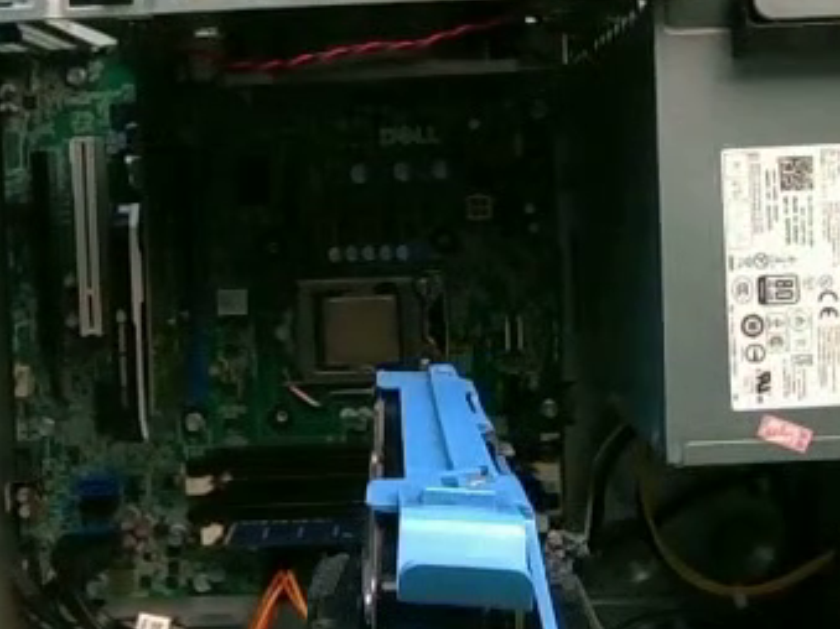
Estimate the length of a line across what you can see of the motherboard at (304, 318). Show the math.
True size ≈ 24.2 cm
Edge pixels: (13, 331), (561, 307)
Size in pixels = sqrt((561 - 13)^2 + (331 - 307)^2) = 549 px
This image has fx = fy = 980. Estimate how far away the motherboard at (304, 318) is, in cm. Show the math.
Distance from the camera = focal length * true size / size in pixels = 980 * 24.2 / 549 = 43.2 cm
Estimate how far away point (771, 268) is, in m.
0.288
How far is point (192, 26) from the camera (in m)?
0.296
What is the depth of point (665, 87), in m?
0.287
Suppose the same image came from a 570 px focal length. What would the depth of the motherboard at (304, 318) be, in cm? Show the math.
Distance from the camera = focal length * true size / size in pixels = 570 * 24.2 / 549 = 25.1 cm
